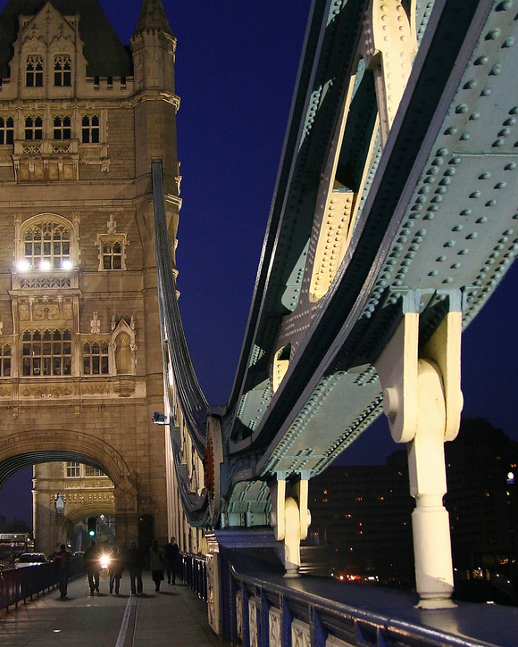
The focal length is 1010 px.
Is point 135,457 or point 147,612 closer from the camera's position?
point 147,612

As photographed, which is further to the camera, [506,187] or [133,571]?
[133,571]

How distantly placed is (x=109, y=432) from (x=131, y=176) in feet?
35.2

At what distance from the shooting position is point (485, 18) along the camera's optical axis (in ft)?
12.2

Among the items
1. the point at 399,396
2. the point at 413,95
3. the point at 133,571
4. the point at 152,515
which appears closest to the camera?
the point at 413,95

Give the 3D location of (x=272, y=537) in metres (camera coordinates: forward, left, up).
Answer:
(12.31, -0.16, -2.57)

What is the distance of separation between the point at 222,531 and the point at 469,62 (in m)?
8.99

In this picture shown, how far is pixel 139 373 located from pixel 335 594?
111ft

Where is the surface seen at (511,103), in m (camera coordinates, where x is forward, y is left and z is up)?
(4.10, -1.02, 0.89)

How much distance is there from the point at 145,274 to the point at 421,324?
35.4 meters

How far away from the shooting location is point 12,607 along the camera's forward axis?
1886 centimetres

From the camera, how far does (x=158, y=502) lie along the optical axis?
38.1 m

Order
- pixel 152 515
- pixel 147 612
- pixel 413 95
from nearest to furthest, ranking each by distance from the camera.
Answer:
1. pixel 413 95
2. pixel 147 612
3. pixel 152 515

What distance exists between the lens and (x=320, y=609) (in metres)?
5.58

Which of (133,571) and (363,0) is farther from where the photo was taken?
(133,571)

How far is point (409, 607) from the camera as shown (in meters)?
5.22

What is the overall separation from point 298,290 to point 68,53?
37.8m

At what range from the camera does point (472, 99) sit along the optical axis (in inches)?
160

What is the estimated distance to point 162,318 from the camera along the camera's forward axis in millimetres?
38804

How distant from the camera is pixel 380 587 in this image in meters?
7.04

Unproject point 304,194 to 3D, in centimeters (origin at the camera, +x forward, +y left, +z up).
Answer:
(762, -34, 97)

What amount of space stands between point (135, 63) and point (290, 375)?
38.5m

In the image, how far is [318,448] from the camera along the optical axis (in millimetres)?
8706
